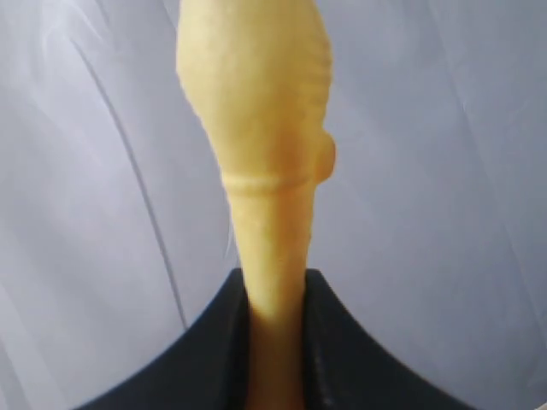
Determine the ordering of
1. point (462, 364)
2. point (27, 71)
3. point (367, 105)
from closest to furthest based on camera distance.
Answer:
point (27, 71), point (367, 105), point (462, 364)

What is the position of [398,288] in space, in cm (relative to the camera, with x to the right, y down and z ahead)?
(14.0, 11.3, 46.6)

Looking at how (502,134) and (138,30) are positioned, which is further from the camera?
(502,134)

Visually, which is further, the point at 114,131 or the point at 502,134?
the point at 502,134

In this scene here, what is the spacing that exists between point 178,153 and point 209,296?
0.137 metres

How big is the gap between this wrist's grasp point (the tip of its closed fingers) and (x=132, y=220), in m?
0.285

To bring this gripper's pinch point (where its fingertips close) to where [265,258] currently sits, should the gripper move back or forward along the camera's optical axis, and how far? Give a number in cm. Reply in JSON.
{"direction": "back", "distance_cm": 2.2}

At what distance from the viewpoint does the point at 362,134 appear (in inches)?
17.85

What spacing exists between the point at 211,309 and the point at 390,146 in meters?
0.402

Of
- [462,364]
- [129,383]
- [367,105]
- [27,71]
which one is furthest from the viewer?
[462,364]

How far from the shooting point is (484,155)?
0.489 metres

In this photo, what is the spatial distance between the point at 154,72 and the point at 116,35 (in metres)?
0.042

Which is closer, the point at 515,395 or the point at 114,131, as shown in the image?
the point at 114,131

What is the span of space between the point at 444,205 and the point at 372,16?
8.75 inches

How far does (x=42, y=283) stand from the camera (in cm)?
36.3

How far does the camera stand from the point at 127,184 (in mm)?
372

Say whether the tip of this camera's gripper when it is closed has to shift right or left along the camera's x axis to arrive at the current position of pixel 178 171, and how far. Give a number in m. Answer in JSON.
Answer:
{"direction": "left", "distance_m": 0.087}

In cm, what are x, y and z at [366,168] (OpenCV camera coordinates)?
(10.2, -1.9, 45.5)

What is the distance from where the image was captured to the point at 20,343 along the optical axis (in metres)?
0.364

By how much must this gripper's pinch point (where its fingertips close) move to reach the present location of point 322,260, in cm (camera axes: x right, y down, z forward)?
(5.1, 4.6, 32.2)

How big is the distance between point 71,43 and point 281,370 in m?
0.346

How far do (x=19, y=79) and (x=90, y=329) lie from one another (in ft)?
0.724

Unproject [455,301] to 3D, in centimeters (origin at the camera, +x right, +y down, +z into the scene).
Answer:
(21.1, 13.2, 48.7)

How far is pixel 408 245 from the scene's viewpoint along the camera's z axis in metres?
0.469

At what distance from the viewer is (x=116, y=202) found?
1.218 ft

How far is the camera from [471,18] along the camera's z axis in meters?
0.478

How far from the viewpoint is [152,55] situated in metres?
0.367
